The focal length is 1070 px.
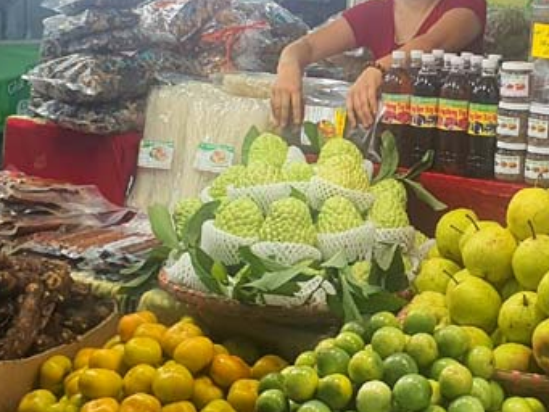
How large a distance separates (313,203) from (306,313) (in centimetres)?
36

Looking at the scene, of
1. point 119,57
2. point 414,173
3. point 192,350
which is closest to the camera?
point 192,350

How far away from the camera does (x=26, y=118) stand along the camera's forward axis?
13.9 ft

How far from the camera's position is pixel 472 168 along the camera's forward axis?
286cm

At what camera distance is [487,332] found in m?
2.31

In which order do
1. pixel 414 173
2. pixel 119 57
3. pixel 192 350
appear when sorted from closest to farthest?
pixel 192 350 → pixel 414 173 → pixel 119 57

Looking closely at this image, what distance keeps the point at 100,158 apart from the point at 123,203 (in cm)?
19

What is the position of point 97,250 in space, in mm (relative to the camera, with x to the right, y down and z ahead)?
(-537, 134, 3243)

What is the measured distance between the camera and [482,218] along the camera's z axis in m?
2.81

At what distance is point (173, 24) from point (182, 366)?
2.02 meters

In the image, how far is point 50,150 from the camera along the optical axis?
414 cm

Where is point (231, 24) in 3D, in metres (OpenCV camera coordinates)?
(-0.17, -0.71, 4.17)

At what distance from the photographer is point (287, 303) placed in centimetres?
248

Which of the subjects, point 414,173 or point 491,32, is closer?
point 414,173

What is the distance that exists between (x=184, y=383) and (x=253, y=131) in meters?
1.06

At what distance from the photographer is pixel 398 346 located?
207 centimetres

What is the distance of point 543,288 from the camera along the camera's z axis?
7.17 feet

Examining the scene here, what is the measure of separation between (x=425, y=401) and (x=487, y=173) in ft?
3.47

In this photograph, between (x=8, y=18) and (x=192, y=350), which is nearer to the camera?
(x=192, y=350)

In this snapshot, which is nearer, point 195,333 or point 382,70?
point 195,333

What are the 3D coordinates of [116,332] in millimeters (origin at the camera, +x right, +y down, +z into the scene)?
(-421, 337, 2869)

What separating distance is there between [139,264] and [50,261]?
26 centimetres

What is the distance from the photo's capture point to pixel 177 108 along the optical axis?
3.87 metres
